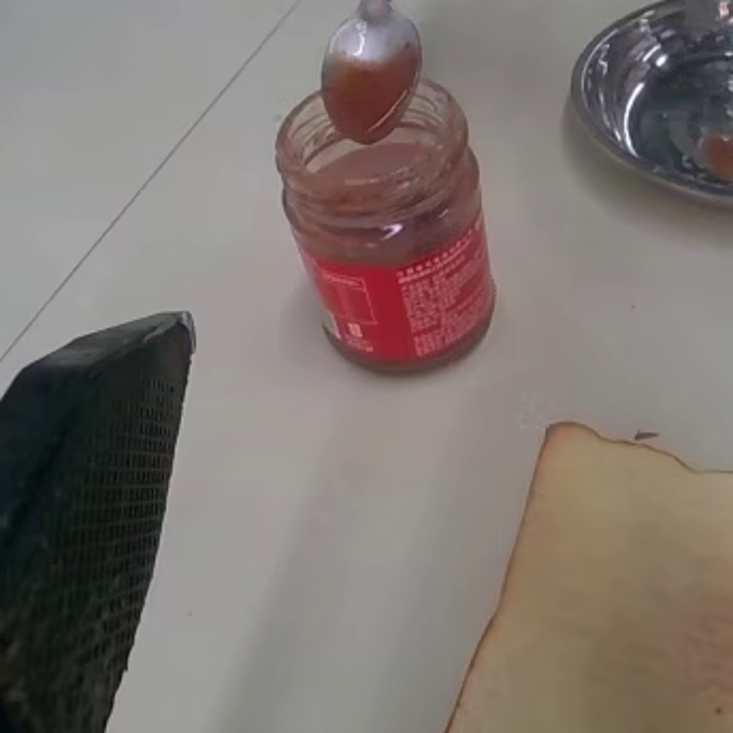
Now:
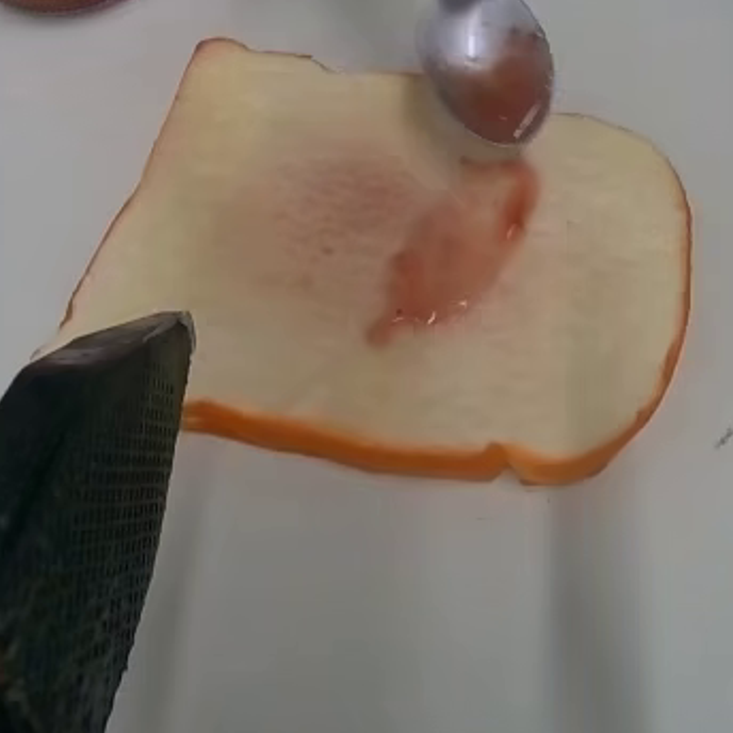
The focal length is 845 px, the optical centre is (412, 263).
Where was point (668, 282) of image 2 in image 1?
out of view
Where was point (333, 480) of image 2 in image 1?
out of view
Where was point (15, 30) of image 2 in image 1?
[367, 395]
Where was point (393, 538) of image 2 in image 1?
out of view
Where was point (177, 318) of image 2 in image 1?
on the gripper
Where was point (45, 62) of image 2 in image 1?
[396, 432]
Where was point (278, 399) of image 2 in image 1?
out of view
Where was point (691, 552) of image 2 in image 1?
out of view
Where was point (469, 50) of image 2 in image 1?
out of view
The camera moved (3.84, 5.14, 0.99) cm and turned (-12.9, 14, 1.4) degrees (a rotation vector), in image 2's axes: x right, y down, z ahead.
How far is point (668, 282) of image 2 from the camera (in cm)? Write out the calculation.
In image 1: out of view, so can't triangulate
Depth ~ 19.3 cm
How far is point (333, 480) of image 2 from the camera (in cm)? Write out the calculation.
In image 1: out of view, so can't triangulate
Depth ~ 17.2 cm
